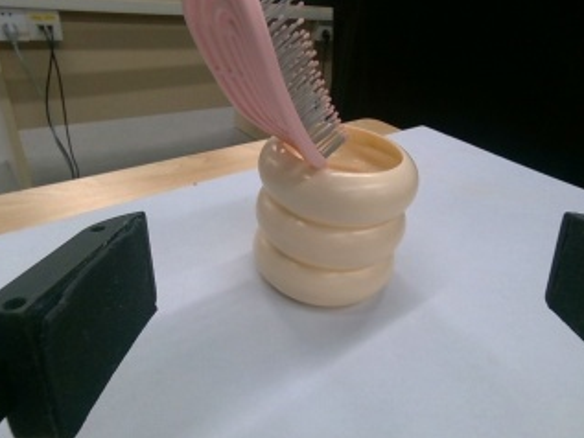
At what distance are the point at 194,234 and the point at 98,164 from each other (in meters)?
1.752

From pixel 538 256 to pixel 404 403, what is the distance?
0.712 feet

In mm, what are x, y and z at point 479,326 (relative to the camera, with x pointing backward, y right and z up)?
(-268, 129, -74)

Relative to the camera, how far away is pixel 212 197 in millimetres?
376

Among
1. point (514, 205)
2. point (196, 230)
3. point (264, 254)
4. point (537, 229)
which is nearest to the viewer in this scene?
point (264, 254)

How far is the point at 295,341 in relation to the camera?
24.3cm

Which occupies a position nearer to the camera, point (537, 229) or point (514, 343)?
point (514, 343)

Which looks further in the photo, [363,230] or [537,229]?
[537,229]

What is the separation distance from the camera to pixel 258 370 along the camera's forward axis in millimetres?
223

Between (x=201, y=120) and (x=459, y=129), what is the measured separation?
164.1cm

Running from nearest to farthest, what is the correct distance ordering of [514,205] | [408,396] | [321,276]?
[408,396] → [321,276] → [514,205]

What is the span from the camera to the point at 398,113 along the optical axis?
1.406 m

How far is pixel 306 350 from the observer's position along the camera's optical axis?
23.8cm

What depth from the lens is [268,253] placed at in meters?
0.266

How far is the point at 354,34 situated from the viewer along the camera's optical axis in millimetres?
1436

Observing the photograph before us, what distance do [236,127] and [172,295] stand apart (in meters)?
2.217

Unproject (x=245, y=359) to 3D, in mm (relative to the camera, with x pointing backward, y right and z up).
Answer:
(-228, -26, -80)

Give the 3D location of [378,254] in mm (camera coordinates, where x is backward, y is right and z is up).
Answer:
(-251, 55, -23)

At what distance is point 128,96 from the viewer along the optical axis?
4.759ft

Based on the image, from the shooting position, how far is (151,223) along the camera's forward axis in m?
0.330

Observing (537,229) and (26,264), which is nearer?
(26,264)

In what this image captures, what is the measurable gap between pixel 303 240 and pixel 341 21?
1.430 m

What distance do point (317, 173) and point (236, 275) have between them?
0.108 m
